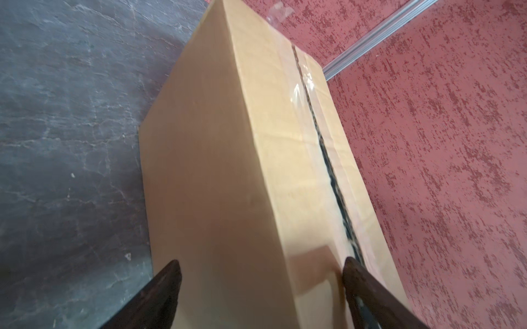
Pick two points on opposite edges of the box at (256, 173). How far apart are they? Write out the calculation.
Real span: about 19.9 cm
Endpoints: (147, 214), (346, 140)
Span in the image = sqrt((346 - 147)^2 + (214 - 140)^2) = 212 px
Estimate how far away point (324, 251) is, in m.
0.10
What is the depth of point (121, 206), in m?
0.17
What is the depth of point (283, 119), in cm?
11.0
